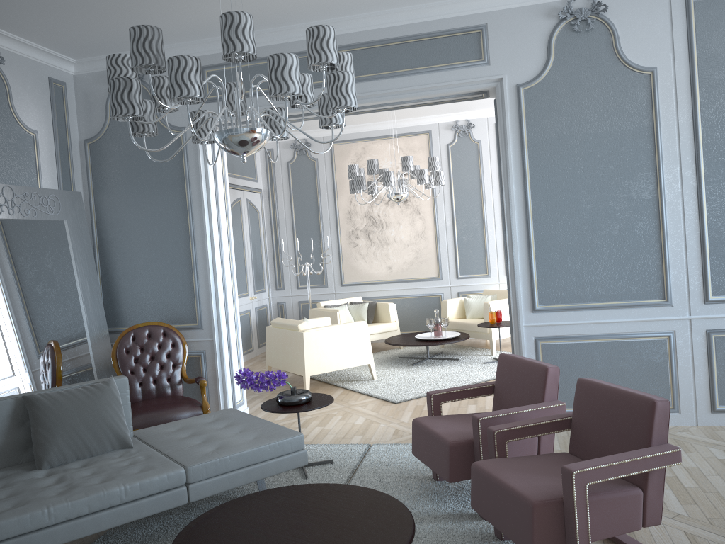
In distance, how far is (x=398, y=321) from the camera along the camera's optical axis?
7.88 m

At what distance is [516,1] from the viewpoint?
3.92 m

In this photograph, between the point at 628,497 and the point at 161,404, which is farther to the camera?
the point at 161,404

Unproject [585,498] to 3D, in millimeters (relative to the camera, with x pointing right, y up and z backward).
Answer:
(735, -780, -2065)

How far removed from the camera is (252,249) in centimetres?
775

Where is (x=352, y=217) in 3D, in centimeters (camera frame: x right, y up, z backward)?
(-12, 56, -795)

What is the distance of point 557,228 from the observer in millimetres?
3938

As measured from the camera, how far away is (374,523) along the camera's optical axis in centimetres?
229

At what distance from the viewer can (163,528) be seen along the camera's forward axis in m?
2.92

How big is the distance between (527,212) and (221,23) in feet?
8.03

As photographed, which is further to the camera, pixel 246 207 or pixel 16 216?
pixel 246 207

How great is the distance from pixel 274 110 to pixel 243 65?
159 cm

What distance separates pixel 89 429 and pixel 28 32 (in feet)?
8.48

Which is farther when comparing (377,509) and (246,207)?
(246,207)

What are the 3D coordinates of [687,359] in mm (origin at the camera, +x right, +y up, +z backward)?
(1972, -597, -3806)

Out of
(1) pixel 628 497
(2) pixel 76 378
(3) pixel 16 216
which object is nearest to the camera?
(1) pixel 628 497

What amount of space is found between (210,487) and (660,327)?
2775mm

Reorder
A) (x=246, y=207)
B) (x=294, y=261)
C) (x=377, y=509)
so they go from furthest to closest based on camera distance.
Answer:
(x=294, y=261)
(x=246, y=207)
(x=377, y=509)

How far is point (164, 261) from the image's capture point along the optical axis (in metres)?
4.53

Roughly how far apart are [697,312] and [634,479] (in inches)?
75.1

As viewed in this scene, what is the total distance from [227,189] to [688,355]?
3.32m

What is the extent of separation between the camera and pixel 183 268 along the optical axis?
450 centimetres

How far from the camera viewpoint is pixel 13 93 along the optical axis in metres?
4.03
